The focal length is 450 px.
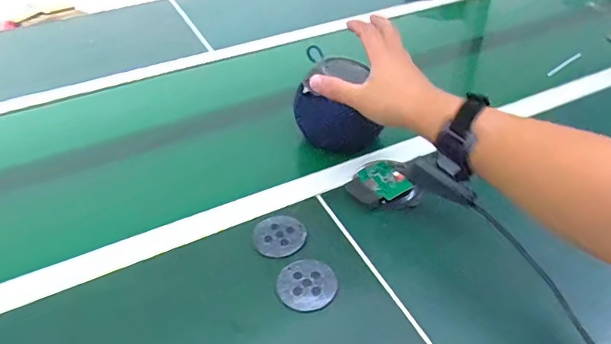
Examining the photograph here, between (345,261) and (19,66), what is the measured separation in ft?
3.775

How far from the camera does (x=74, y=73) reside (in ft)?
3.998

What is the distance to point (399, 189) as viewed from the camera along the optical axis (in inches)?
22.06

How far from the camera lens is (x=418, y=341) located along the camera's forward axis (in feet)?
1.401

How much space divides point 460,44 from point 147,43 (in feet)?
2.766

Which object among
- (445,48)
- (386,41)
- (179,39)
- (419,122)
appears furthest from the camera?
(445,48)

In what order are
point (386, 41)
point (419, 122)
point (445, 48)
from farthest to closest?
point (445, 48) → point (386, 41) → point (419, 122)

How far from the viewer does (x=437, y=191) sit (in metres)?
0.478

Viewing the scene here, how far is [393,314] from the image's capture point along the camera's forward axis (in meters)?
0.449

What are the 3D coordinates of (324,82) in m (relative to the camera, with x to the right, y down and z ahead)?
(0.021, -0.101, 0.505)

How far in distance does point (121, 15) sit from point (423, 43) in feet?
2.765

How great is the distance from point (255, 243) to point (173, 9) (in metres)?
0.791

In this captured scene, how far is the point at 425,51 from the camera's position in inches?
53.23

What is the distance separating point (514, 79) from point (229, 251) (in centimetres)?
117.4

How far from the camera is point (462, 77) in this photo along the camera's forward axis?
1.309 meters

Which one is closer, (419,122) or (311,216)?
(419,122)

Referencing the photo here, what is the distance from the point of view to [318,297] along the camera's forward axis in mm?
460

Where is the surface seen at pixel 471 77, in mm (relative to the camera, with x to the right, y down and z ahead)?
(484, -276, 1310)

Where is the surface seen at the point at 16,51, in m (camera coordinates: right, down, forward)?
(-0.774, -0.322, 1.199)

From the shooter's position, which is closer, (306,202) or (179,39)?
(306,202)

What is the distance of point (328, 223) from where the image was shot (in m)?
0.543

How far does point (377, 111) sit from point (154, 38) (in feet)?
2.783

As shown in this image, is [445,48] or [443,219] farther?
[445,48]
